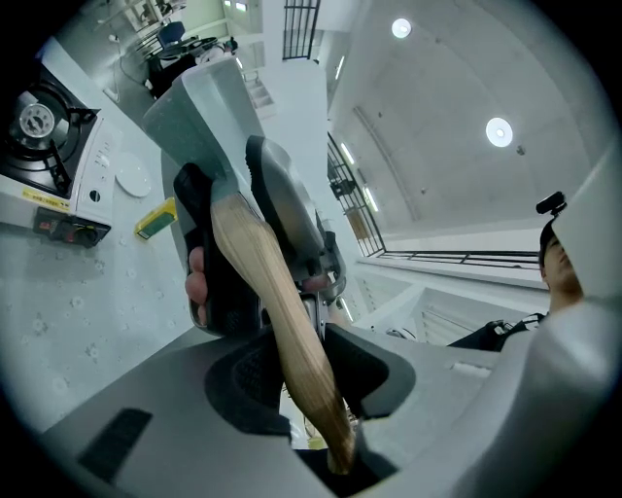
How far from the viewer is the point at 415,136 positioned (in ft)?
10.866

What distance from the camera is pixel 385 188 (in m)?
5.695

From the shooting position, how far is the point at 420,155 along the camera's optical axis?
3531 mm

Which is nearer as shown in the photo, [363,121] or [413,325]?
[413,325]

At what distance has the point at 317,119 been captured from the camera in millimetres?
2261

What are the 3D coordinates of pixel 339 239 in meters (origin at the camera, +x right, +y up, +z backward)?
(0.857, 0.325, -4.211)

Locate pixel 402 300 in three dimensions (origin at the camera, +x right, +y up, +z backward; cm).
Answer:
(115.0, -61.0, -160.6)

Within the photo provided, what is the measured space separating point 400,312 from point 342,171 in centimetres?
416.9

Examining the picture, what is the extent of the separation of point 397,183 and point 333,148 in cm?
285.8

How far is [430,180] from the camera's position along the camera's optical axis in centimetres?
365.4

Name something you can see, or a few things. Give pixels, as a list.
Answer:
- pan (209, 108)
- stove (39, 118)
- small white plate (131, 178)

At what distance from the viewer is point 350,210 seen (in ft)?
13.953

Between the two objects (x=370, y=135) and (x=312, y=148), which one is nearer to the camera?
(x=312, y=148)

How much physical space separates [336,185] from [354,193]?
601mm

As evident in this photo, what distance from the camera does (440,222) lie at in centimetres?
387.4

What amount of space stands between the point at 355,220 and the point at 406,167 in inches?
112.16

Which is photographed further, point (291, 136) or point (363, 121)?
point (363, 121)

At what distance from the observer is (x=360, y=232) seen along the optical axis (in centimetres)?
445.2
